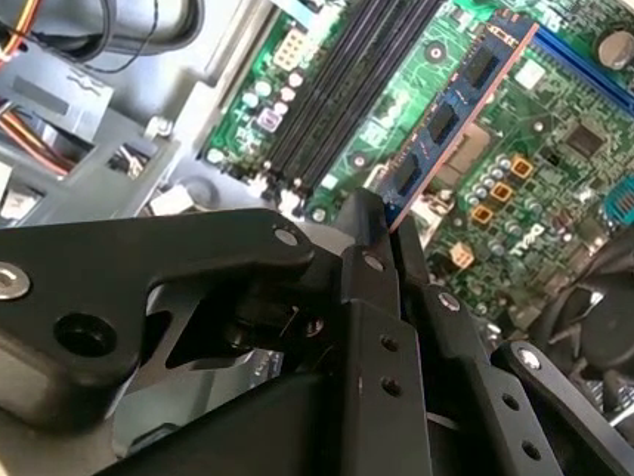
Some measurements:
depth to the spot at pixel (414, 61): 32cm
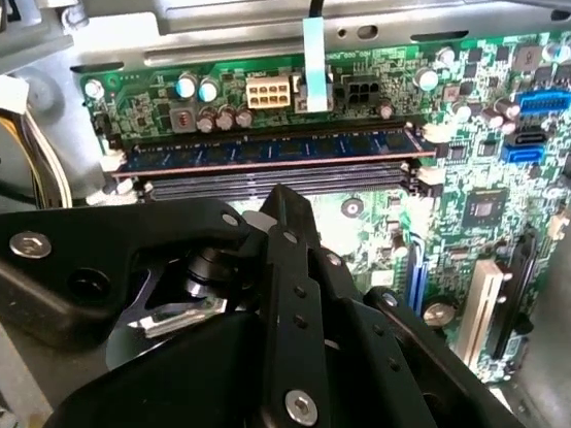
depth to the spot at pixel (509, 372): 30cm
